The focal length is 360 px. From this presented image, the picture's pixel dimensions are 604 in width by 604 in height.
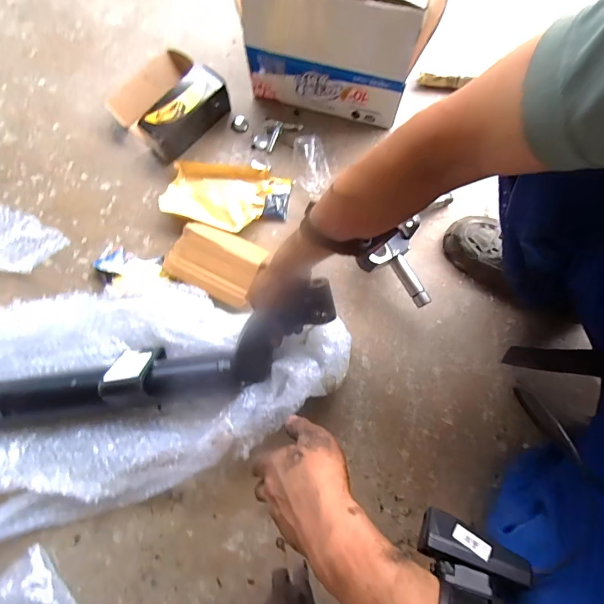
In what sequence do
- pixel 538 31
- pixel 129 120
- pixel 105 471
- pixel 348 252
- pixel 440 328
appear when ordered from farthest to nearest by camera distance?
1. pixel 538 31
2. pixel 129 120
3. pixel 440 328
4. pixel 105 471
5. pixel 348 252

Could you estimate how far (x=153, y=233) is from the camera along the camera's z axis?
683 mm

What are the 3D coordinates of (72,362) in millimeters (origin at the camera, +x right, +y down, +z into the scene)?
(-378, 100, 599)

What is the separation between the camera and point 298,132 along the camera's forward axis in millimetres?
722

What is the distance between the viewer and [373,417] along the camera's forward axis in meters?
0.59

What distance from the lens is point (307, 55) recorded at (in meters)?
0.62

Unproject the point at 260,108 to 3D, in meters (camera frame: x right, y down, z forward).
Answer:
(-0.086, -0.404, 0.758)

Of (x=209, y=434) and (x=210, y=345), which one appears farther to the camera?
(x=210, y=345)

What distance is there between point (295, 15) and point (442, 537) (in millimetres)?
688

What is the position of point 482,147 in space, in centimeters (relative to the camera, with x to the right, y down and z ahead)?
(13.1, -11.2, 26.4)

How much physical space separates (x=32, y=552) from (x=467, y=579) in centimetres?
61.4

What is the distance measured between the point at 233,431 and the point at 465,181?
0.43 metres

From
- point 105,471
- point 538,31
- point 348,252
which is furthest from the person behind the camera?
point 538,31

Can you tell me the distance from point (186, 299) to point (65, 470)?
12.05 inches

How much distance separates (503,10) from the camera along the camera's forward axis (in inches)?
38.54

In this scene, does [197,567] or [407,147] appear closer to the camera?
[407,147]

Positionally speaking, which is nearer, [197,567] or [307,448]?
[307,448]

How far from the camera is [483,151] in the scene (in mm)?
266

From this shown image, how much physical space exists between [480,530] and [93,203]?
861 mm

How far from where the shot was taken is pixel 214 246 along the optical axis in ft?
2.06

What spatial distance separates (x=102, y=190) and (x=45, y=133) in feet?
0.63

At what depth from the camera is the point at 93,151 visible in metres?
0.74

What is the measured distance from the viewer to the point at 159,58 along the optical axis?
729mm
